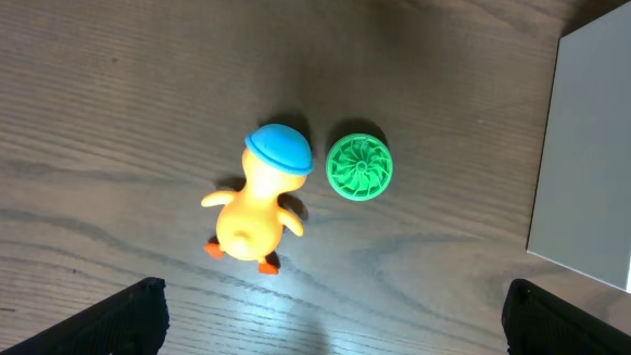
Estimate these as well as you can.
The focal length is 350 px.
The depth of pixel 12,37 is 0.295 m.
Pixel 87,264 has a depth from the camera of 0.299 m.
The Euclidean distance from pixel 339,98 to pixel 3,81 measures 0.274 m.
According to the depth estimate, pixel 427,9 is 0.291 m from the camera.
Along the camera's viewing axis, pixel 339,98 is 0.293 m out.
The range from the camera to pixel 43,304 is 0.301 m.
